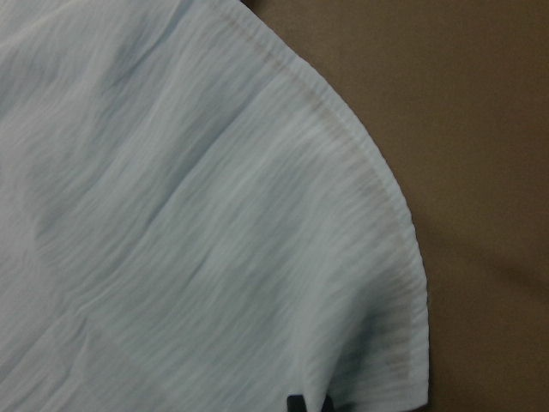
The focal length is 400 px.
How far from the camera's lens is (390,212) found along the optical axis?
158 mm

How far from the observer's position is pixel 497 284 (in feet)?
0.473

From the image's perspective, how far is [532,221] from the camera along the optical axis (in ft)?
0.475

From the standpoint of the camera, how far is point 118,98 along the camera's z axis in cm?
20.9

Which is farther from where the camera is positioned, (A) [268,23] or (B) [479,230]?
(A) [268,23]

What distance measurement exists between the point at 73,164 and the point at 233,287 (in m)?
0.111

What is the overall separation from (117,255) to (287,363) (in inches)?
3.73

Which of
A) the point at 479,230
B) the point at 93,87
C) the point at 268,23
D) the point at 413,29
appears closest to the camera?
the point at 479,230

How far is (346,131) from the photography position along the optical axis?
6.75 inches

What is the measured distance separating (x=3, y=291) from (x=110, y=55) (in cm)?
13.6

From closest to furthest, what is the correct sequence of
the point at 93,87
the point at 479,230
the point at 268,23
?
the point at 479,230, the point at 268,23, the point at 93,87

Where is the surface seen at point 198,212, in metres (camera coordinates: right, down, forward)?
(-0.036, 0.004, 0.184)

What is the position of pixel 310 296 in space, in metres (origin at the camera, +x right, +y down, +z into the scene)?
(0.014, 0.037, 0.158)

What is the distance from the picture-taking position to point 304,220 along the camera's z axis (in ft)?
0.554

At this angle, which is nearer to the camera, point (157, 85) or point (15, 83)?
point (157, 85)

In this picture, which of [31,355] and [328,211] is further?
[31,355]

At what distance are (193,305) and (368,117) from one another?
0.367 feet

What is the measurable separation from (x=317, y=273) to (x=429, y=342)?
0.048 meters

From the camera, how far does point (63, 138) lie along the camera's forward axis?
0.701 feet

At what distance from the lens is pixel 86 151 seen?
20.8cm

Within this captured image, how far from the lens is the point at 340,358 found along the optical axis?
15.3 cm

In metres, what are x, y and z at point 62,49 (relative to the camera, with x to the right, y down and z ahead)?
(-0.120, -0.088, 0.223)

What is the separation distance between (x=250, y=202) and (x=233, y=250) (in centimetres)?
2.3
